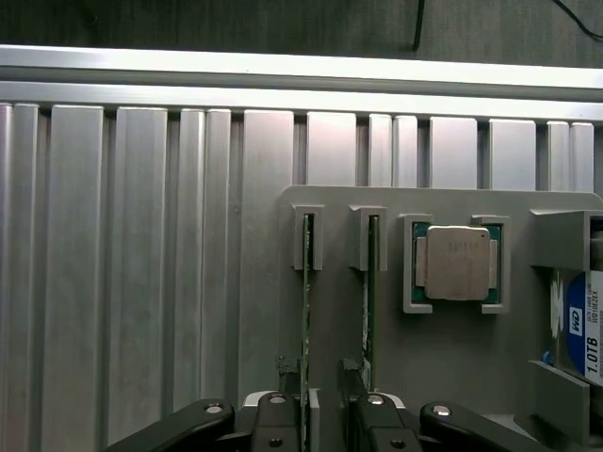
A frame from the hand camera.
For a two-finger grasp, how wide is the square silver processor chip at pixel (457, 256) in inches? A rough figure will do. Digits only.
Answer:
2
Find the real distance, not the image one, between the square silver processor chip at pixel (457, 256) and the blue label at pixel (577, 289). Answer in inches. A rough figure will do. Digits only.
Answer:
3
What's the depth to the square silver processor chip at pixel (457, 256) in inches? A rough figure will do. Digits only.
Answer:
8
